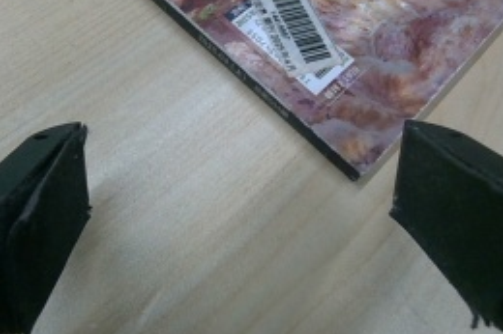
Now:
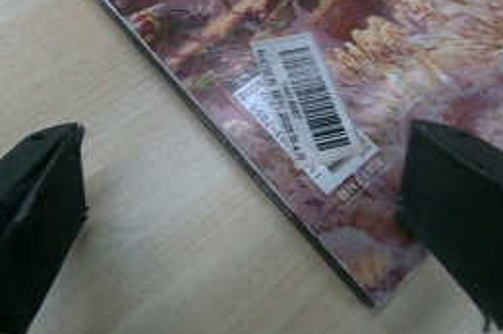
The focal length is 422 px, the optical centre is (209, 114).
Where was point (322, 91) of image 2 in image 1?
[305, 17]
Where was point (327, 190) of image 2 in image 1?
[316, 91]
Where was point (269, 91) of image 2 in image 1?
[261, 19]
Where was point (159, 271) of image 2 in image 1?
[182, 165]
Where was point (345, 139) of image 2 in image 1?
[327, 54]
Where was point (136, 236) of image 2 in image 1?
[159, 140]
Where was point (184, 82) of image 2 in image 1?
[189, 14]
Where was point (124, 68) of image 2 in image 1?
[133, 8]
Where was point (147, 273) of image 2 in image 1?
[172, 167]
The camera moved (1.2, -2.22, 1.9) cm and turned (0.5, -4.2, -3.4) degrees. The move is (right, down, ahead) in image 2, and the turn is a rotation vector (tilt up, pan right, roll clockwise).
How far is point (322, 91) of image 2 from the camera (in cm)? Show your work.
Match in image 1: (305, 17)
Lens distortion: small
Corrected for the turn = (305, 17) rotated by (-0.5, 4.2, 3.4) degrees = (344, 26)
Disparity in y = 26 − 91 = -65 px
Pixels from centre = 26 − 114 = -88 px
Depth = (focal length × move down − pixels from centre × move ahead) ÷ disparity = (422 × (-2.22) − (-88) × 1.9) ÷ (-65) = (-936.84 − (-167.2)) ÷ (-65) = -769.64 ÷ (-65) = 11.8 cm
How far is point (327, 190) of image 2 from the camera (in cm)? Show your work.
Match in image 1: (316, 91)
Lens distortion: small
Corrected for the turn = (316, 91) rotated by (-0.5, 4.2, 3.4) degrees = (351, 102)
Disparity in y = 102 − 190 = -88 px
Pixels from centre = 102 − 114 = -12 px
Depth = (focal length × move down − pixels from centre × move ahead) ÷ disparity = (422 × (-2.22) − (-12) × 1.9) ÷ (-88) = (-936.84 − (-22.8)) ÷ (-88) = -914.04 ÷ (-88) = 10.4 cm
